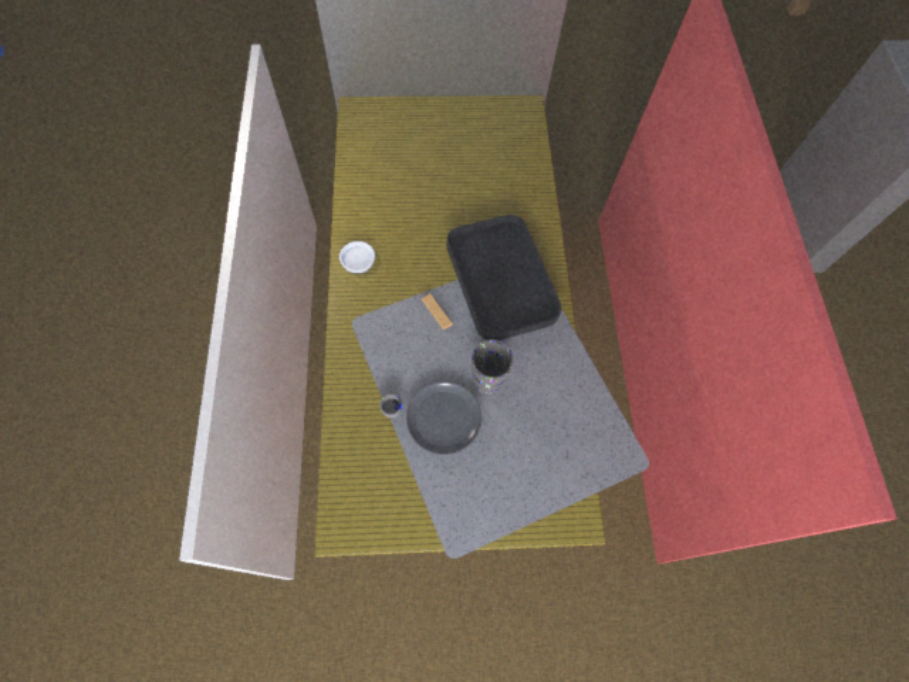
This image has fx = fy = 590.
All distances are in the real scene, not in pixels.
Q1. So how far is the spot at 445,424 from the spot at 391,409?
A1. roughly 11.4 centimetres

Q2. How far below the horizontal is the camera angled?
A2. roughly 66°

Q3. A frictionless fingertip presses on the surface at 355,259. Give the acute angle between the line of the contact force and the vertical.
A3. roughly 1°

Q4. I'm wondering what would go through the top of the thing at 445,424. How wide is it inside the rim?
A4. roughly 14.8 centimetres

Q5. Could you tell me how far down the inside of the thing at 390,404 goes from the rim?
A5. roughly 1.9 centimetres

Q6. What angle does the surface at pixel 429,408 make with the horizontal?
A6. roughly 0°

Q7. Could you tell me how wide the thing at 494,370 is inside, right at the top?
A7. roughly 7.4 centimetres

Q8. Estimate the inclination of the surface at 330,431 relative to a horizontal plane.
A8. roughly 1°

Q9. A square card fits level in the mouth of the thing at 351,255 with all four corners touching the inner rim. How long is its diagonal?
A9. roughly 7.3 centimetres

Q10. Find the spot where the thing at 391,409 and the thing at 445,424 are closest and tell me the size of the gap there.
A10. roughly 1.1 centimetres

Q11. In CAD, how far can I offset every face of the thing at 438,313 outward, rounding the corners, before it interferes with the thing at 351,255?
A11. roughly 14.3 centimetres

